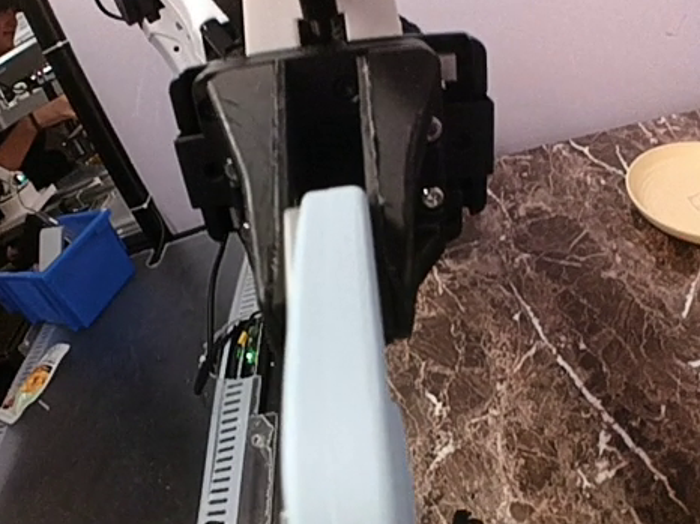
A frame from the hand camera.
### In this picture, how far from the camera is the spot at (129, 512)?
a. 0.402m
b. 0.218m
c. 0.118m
a

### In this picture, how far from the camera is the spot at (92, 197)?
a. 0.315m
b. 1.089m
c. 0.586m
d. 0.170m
b

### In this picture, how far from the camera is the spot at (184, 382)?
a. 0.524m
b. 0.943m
a

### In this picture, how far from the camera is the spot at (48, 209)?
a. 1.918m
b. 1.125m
b

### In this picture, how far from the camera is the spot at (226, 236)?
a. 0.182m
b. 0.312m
a

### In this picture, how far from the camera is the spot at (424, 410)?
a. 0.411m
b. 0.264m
a

